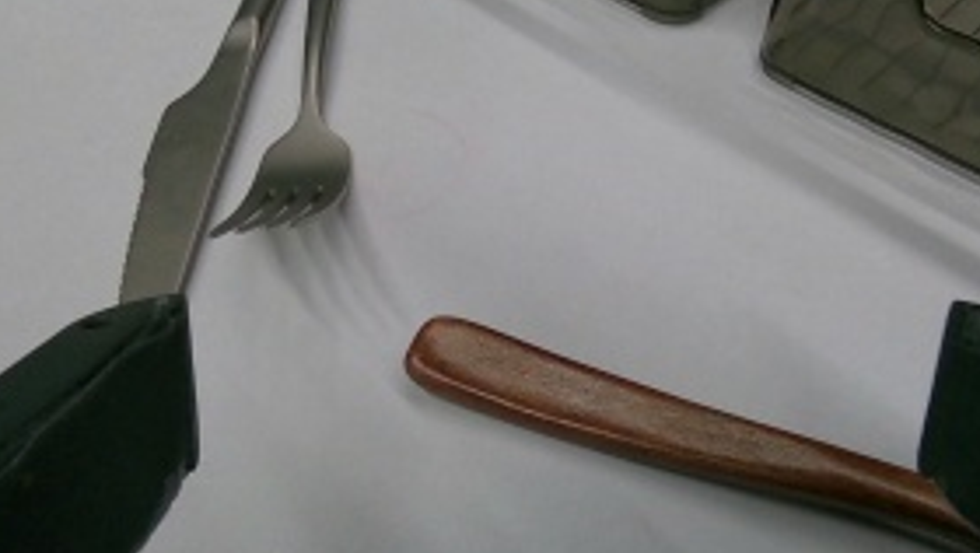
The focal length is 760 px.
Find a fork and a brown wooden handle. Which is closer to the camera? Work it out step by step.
Fork: pixel (302, 180), depth ≈ 18.3 cm
Brown wooden handle: pixel (481, 369), depth ≈ 14.6 cm
Compare the depths: 14.6 < 18.3
Answer: brown wooden handle
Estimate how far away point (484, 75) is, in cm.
21.0
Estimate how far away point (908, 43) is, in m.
0.173
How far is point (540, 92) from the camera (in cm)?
20.4
